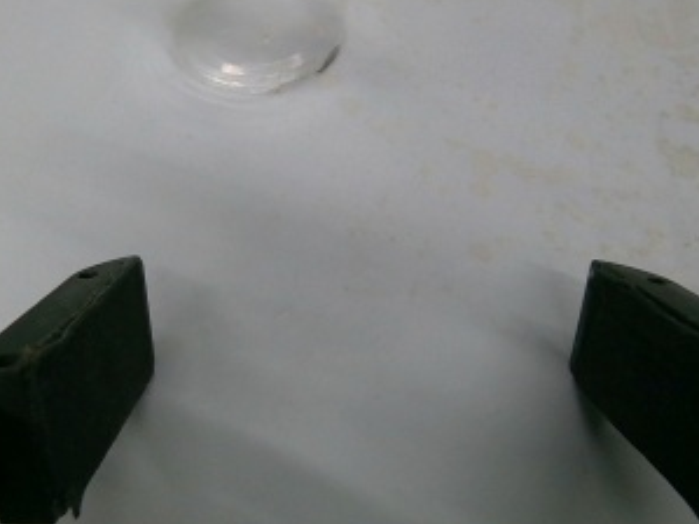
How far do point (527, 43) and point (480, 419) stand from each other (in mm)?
108

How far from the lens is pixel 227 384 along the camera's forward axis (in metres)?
0.10

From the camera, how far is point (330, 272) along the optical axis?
11.0 cm

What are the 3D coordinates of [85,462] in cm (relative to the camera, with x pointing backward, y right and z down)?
(-6.5, -3.5, 2.6)

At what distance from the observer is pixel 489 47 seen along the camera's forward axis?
0.15 meters

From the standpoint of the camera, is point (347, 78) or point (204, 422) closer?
point (204, 422)

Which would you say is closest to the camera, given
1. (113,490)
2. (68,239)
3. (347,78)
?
(113,490)

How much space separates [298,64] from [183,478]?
0.347 ft

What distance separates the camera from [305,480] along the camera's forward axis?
90mm

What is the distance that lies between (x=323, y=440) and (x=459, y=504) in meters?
0.03

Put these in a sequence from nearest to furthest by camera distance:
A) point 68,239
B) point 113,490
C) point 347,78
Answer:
point 113,490 < point 68,239 < point 347,78

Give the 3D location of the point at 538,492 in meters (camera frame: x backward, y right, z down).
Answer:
(-0.092, 0.034, 0.041)

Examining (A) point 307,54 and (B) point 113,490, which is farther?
(A) point 307,54

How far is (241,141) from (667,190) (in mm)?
104

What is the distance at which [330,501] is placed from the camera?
0.09 m

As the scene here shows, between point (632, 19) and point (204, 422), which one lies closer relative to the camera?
point (204, 422)

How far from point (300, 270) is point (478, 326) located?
0.04 meters

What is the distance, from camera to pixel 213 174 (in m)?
0.12

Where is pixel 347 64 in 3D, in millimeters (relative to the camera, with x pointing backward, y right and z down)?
(-140, -1, -54)

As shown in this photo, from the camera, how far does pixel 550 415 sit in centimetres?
9.9

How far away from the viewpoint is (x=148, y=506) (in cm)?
8.6

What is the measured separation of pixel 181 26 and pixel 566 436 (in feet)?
0.46

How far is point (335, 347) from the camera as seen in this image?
4.03 inches
